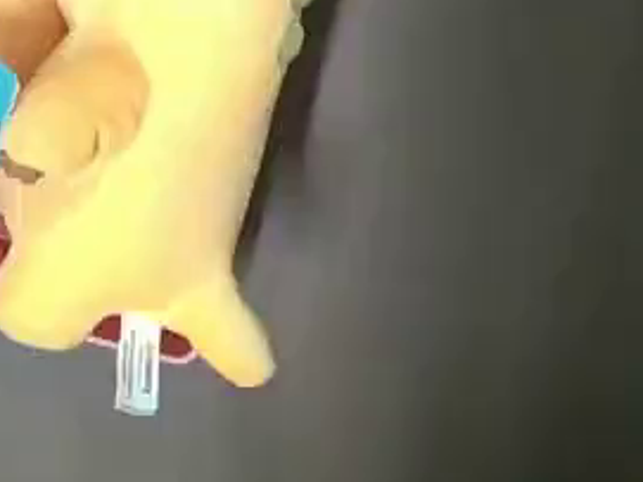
What's the front-to-back distance from the spot at [212, 321] to the spot at [516, 259], relative to the camera in metres? Roughly is fine. 0.18
How far is the spot at [596, 150] from me, looking through this camera in metres? Roughly is fine. 0.60
How far off is the spot at [22, 162] from whoever took this picture in metres? Roughly is fine. 0.36
Is the spot at [160, 81] more in the foreground than the spot at [554, 8]? Yes.
Along the viewing direction, how far away is the spot at [347, 430] in metres? Roughly is fine. 0.64
Please compute the straight-line distance between the spot at [212, 321] and the spot at [596, 150]. Answer in metres. Roughly is fine. 0.29
